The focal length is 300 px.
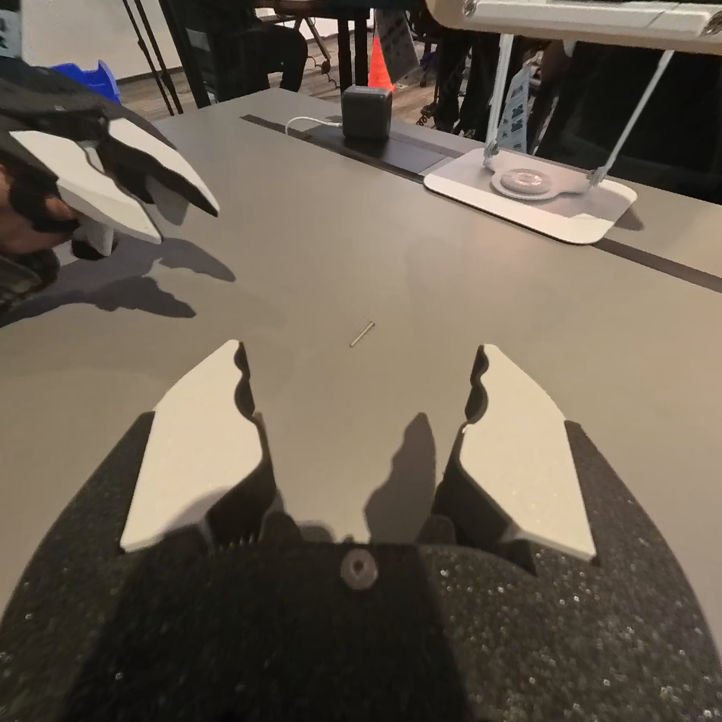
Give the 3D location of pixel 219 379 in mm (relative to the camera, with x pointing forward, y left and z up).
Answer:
(97, 46, -6)

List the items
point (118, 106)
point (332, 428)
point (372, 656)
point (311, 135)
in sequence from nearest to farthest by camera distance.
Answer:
1. point (372, 656)
2. point (332, 428)
3. point (118, 106)
4. point (311, 135)

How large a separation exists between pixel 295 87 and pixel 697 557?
2.86 m

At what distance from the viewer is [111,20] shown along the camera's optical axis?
10.928ft

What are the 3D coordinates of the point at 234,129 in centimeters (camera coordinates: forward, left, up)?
(55.2, 23.0, 42.2)

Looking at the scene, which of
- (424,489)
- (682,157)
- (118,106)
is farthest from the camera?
(682,157)

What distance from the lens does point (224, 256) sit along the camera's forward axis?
0.33 metres

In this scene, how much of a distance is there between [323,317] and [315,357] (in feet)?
0.14

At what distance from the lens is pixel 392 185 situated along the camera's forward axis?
0.41 m

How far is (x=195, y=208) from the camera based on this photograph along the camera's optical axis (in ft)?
1.28

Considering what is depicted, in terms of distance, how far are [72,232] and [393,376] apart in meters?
0.29

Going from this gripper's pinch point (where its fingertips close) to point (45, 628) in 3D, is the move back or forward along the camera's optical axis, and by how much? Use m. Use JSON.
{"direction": "back", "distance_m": 0.098}

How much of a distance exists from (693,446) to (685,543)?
2.57 inches

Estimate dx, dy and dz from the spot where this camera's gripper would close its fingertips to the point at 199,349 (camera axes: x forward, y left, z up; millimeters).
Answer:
(109, 135, 1)

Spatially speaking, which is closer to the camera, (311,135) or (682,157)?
(311,135)

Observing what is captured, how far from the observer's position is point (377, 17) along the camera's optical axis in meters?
2.13

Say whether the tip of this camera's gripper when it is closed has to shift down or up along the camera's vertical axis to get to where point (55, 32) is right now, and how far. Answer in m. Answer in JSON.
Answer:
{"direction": "up", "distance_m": 3.367}

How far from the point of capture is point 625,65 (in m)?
0.68

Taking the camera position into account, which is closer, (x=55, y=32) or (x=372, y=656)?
(x=372, y=656)

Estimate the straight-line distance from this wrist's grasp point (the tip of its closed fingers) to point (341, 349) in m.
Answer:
0.11

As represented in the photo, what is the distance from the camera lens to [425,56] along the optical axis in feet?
11.87

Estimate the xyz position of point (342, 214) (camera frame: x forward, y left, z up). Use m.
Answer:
(0.371, 0.023, 0.180)

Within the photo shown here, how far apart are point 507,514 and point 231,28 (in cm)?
260.4

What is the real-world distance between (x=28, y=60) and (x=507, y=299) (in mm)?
5351

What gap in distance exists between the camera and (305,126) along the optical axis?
0.55m

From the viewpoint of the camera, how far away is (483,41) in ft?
5.87

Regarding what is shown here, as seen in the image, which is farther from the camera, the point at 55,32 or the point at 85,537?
the point at 55,32
